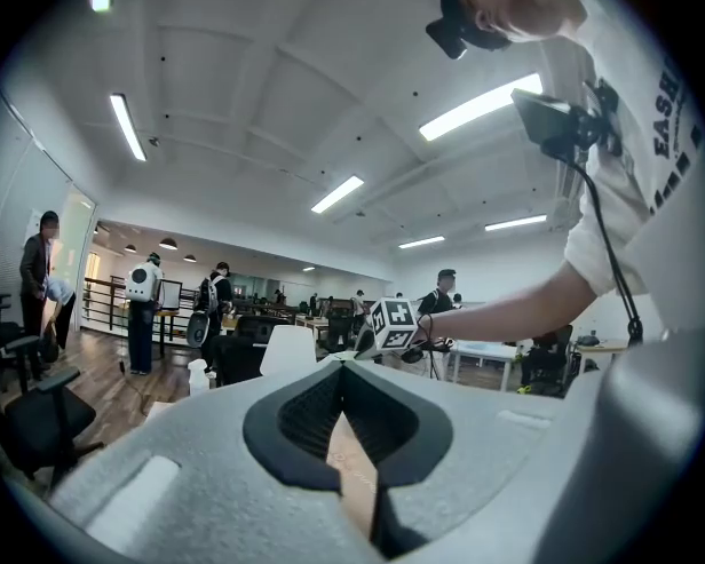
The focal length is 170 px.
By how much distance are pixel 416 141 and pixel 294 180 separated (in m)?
2.443

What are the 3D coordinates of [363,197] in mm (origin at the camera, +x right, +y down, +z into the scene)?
(246, -1835, 3520)

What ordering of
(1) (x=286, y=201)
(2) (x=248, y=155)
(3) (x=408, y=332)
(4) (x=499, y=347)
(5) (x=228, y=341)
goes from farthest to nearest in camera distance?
1. (1) (x=286, y=201)
2. (2) (x=248, y=155)
3. (4) (x=499, y=347)
4. (5) (x=228, y=341)
5. (3) (x=408, y=332)

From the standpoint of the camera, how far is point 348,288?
226.67 inches

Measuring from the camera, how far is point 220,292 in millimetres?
2035

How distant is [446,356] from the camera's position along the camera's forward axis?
2.022m

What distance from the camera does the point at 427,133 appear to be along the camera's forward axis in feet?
4.181

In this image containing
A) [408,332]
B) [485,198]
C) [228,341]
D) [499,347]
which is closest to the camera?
[408,332]

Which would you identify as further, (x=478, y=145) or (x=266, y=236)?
(x=266, y=236)

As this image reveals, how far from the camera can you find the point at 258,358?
78.3 centimetres

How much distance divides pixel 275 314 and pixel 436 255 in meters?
4.880

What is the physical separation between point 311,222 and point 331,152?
1857 mm

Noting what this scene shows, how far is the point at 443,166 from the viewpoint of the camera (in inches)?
89.64

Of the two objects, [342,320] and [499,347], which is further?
[342,320]

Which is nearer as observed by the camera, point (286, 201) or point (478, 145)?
point (478, 145)

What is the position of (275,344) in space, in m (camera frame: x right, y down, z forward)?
(-0.266, 0.221, 0.552)

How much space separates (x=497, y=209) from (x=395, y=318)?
13.792 feet

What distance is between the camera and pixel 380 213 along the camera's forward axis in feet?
13.342

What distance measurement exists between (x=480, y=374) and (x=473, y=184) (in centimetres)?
353.1

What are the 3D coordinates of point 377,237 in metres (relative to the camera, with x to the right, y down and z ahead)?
(0.768, -1.385, 5.254)

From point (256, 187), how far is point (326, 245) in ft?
7.097

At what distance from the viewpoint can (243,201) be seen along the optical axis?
3.042 m

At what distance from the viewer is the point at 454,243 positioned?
4.391 m
